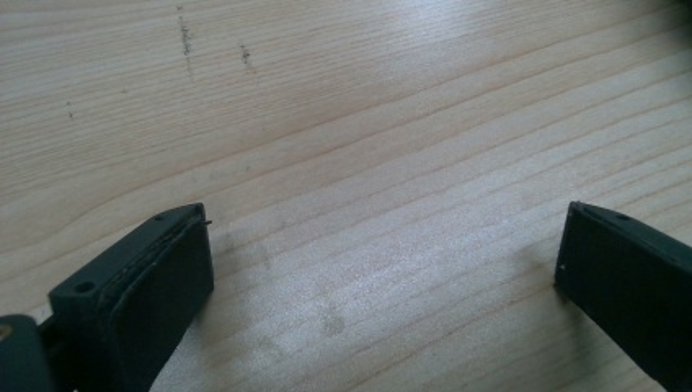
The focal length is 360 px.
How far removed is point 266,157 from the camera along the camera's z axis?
128 millimetres

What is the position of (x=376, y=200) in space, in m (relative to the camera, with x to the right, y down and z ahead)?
(0.010, 0.001, 0.123)

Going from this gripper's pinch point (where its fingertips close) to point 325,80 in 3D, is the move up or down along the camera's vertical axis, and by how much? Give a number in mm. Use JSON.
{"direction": "up", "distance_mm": 53}

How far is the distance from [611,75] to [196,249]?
0.546 ft

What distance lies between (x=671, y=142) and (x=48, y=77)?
0.242 metres

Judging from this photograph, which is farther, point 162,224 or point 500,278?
point 500,278

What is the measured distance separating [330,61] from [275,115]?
3.3 centimetres

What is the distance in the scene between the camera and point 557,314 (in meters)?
0.110

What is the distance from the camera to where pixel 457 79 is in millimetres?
141

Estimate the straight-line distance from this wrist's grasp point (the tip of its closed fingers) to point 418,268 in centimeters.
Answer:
2.1

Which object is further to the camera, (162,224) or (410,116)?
(410,116)

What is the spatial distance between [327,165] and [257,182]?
2.5cm

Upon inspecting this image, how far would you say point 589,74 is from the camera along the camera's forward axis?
143mm

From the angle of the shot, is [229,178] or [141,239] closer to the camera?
[141,239]

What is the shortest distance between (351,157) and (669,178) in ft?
0.377

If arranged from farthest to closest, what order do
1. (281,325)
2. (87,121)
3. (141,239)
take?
(87,121) → (281,325) → (141,239)

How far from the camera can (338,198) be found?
0.123m

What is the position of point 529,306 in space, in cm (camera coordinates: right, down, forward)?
(5.8, 3.5, 11.1)

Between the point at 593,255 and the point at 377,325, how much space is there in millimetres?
61

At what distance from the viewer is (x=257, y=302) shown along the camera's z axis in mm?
110

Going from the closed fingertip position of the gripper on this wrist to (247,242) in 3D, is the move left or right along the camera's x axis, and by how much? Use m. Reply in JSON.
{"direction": "left", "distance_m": 0.042}

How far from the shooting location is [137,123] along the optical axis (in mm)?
130

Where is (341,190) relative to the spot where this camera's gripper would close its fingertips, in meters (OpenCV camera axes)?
(-0.011, -0.010, 0.010)

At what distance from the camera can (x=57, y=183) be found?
123mm

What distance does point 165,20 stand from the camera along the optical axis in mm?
148

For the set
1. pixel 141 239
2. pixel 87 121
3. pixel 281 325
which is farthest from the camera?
pixel 87 121

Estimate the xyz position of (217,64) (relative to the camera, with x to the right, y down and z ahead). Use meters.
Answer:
(-0.051, -0.052, 0.140)
